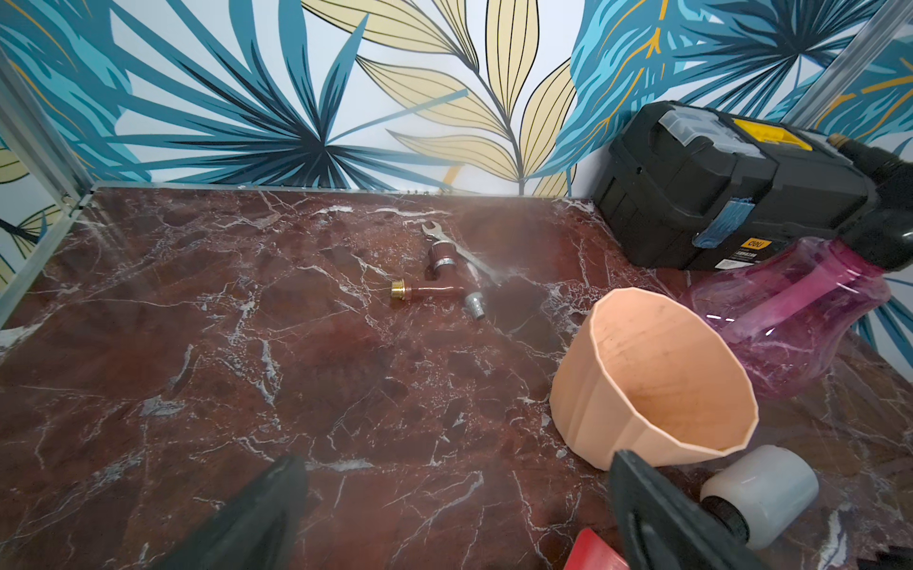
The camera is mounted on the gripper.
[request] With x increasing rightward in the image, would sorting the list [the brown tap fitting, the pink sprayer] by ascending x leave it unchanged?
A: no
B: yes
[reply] B
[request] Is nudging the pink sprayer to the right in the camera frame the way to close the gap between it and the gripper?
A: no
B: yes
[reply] A
